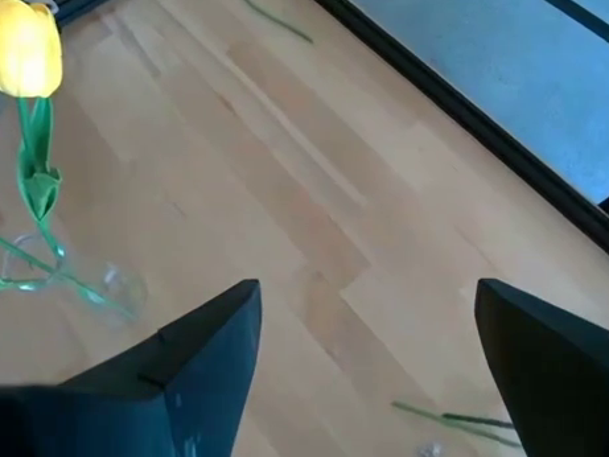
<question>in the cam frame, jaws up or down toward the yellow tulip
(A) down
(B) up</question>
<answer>(B)</answer>
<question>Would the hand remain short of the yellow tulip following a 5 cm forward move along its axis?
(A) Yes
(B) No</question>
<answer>(A)</answer>
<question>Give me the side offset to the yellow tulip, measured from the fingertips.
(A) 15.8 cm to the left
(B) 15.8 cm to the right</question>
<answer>(A)</answer>
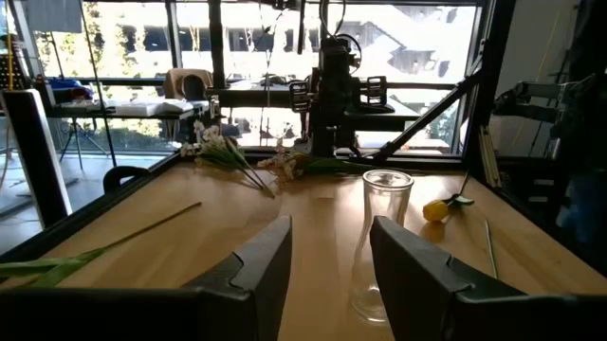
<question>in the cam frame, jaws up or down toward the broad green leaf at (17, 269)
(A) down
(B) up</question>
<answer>(A)</answer>
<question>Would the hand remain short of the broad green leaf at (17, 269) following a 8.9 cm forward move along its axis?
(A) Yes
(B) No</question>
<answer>(A)</answer>
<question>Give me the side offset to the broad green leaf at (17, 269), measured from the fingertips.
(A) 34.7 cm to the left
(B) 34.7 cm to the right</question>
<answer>(A)</answer>
